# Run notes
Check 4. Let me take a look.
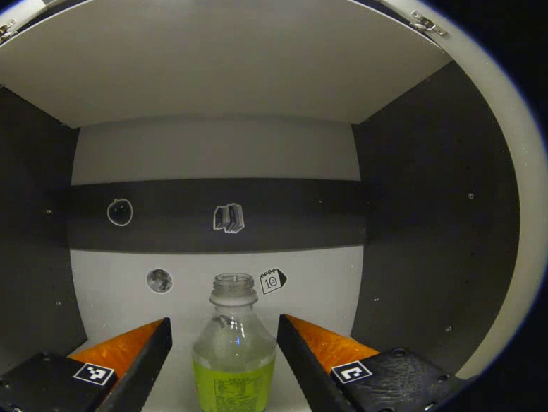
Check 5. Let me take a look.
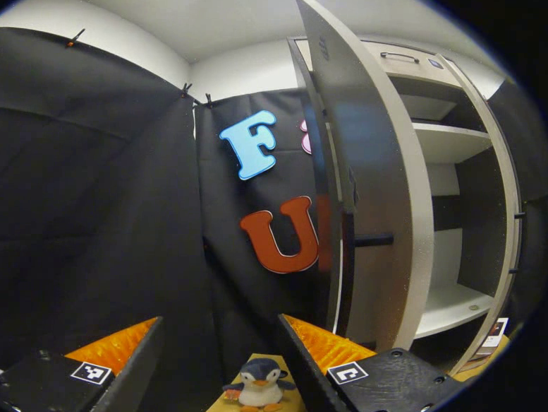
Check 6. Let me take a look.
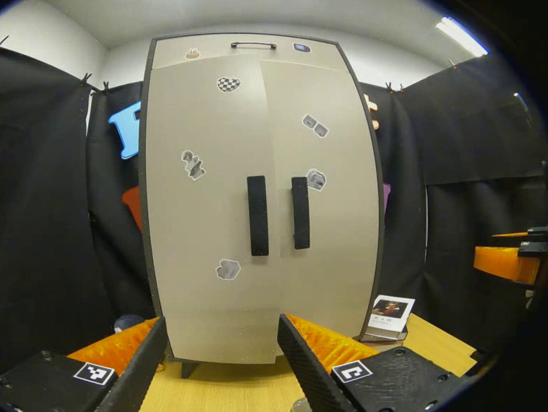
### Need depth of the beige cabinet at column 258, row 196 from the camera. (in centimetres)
Around 34.4 centimeters.

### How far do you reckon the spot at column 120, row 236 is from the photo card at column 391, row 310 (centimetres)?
Around 124.3 centimeters.

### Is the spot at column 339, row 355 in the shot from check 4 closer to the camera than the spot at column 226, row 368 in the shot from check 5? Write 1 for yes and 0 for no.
1

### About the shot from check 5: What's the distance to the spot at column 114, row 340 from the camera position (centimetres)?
Around 8.0 centimeters.

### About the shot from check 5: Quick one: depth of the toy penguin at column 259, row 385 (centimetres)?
Around 43.1 centimeters.

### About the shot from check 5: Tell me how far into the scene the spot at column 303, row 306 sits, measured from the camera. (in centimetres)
Around 94.8 centimeters.

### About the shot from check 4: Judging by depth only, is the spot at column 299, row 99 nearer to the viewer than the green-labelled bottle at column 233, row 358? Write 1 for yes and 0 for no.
0

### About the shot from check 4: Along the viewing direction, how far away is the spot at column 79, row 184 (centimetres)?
Around 24.3 centimeters.

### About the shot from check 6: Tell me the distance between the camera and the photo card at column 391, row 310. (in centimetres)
Around 68.2 centimeters.

